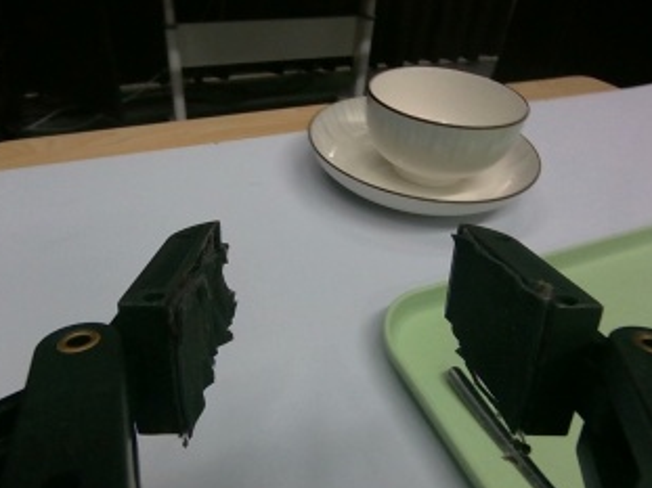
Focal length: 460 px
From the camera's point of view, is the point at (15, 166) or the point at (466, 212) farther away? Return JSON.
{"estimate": "point at (15, 166)"}
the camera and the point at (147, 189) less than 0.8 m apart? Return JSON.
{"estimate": true}
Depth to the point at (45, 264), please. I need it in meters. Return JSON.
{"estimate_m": 0.263}
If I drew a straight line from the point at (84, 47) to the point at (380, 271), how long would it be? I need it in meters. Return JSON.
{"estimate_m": 1.594}
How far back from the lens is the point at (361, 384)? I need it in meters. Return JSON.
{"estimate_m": 0.222}
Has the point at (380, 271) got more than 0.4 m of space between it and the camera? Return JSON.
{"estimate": false}
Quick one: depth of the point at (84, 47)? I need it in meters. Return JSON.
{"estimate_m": 1.457}
